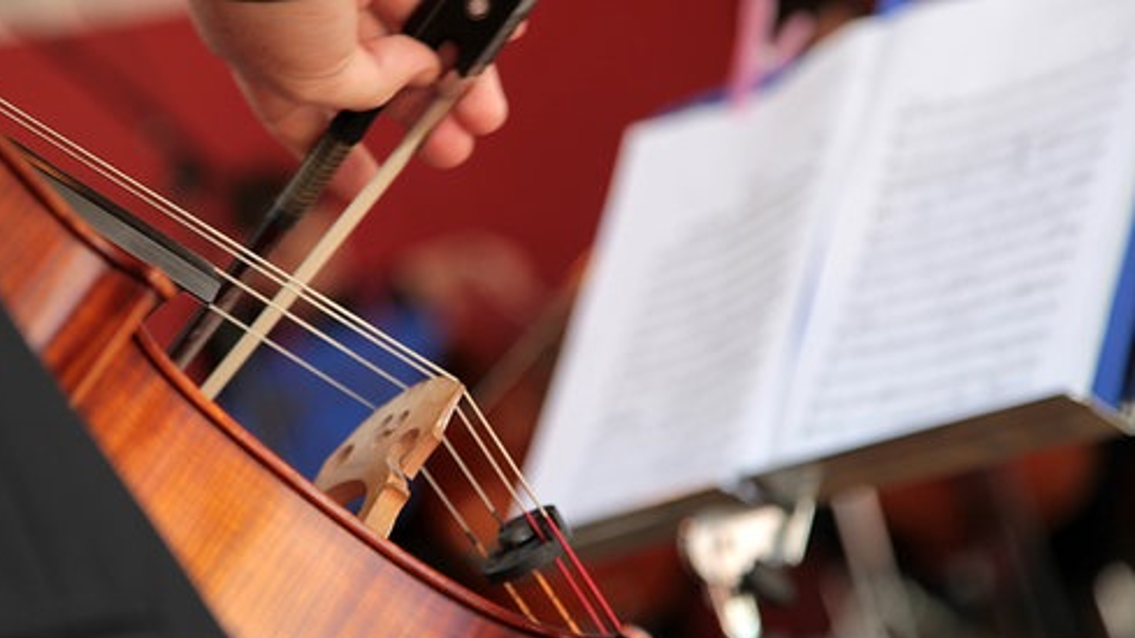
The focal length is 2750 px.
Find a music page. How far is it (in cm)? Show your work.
Position in the image: (690, 298)
Edge pixels: (583, 520), (839, 47)
Size in the image = sqrt((839 - 583)**2 + (520 - 47)**2) = 538 px
True size ~ 28.0 cm
Distance = focal length * true size / size in the image = 2750 * 28.0 / 538 = 143.1 cm
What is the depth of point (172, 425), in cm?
90.3
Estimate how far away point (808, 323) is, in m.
1.324
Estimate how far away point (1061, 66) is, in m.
1.331
